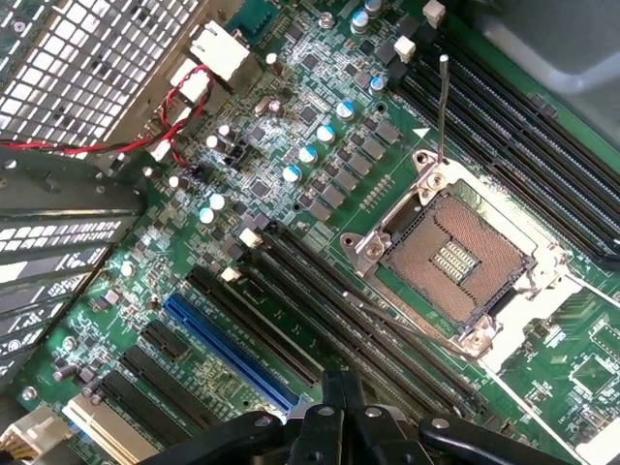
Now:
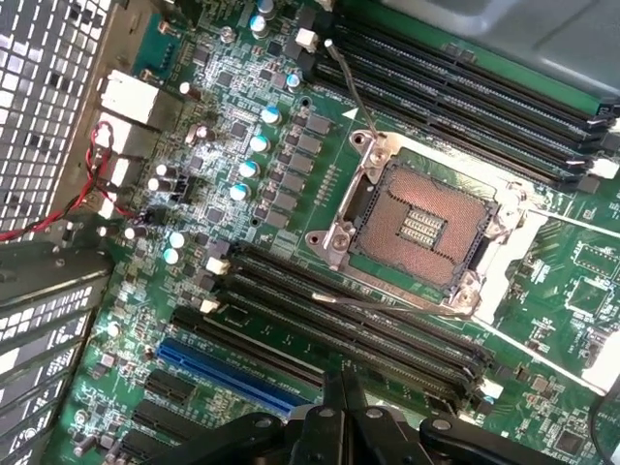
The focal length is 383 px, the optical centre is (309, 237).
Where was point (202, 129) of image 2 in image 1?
[276, 103]
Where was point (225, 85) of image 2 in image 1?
[308, 68]
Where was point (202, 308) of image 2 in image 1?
[224, 275]
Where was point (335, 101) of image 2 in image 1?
[410, 115]
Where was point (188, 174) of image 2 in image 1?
[247, 142]
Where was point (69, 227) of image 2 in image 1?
[120, 158]
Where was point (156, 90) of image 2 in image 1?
[247, 53]
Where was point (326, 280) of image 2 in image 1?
[348, 283]
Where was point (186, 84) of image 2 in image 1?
[273, 56]
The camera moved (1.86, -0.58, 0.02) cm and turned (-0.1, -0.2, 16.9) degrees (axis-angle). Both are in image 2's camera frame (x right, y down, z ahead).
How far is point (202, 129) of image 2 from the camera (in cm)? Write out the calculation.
Same point in image 1: (276, 103)
Lens distortion: small
Corrected for the turn = (276, 103) rotated by (0.1, 0.2, -16.9) degrees = (240, 118)
Disparity in x = 240 - 202 = 38 px
Pixels from centre = 240 - 309 = -69 px
Depth = (focal length · move right - pixels from centre · move ahead) / disparity = (383 · 1.86 - (-69) · 0.02) / 38 = (712.38 - (-1.38)) / 38 = 713.76 / 38 = 18.8 cm
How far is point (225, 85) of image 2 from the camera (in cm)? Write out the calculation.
Same point in image 1: (308, 68)
Lens distortion: small
Corrected for the turn = (308, 68) rotated by (0.1, 0.2, -16.9) degrees = (260, 75)
Disparity in x = 260 - 225 = 35 px
Pixels from centre = 260 - 309 = -49 px
Depth = (focal length · move right - pixels from centre · move ahead) / disparity = (383 · 1.86 - (-49) · 0.02) / 35 = (712.38 - (-0.98)) / 35 = 713.36 / 35 = 20.4 cm
